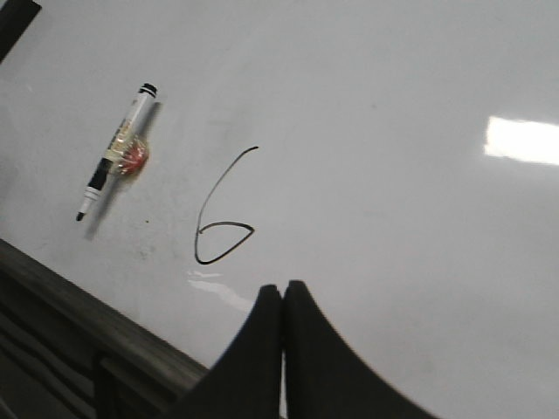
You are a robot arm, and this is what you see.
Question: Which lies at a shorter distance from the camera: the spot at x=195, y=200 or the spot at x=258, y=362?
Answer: spot at x=258, y=362

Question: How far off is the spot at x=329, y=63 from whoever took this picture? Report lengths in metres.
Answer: 0.334

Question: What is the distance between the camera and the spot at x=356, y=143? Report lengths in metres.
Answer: 0.296

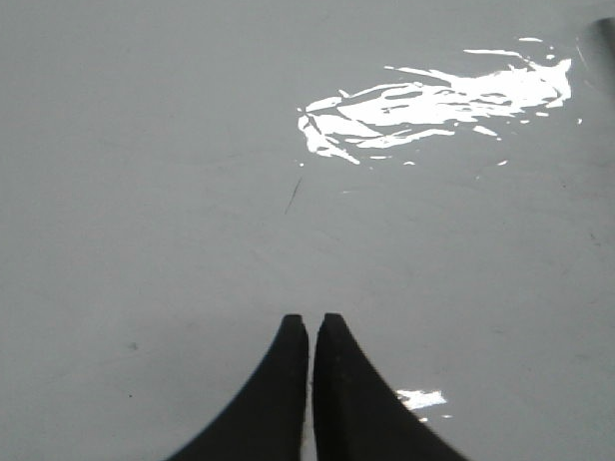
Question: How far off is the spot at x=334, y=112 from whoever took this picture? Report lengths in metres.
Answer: 0.215

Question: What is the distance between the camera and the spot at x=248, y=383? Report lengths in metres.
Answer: 0.084

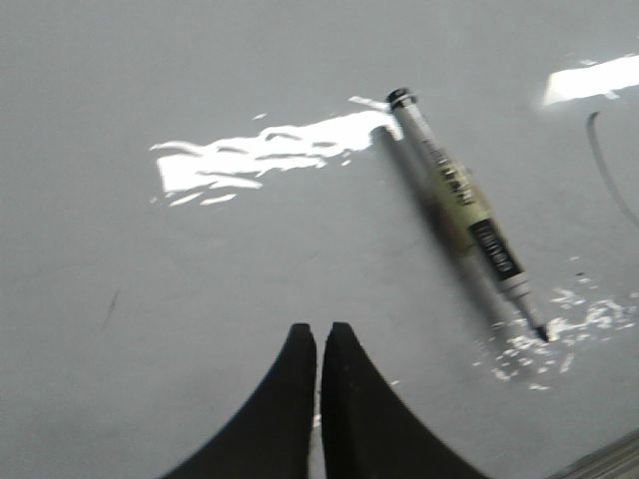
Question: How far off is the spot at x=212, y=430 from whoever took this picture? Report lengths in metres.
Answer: 0.189

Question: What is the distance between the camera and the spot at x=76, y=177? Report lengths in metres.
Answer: 0.215

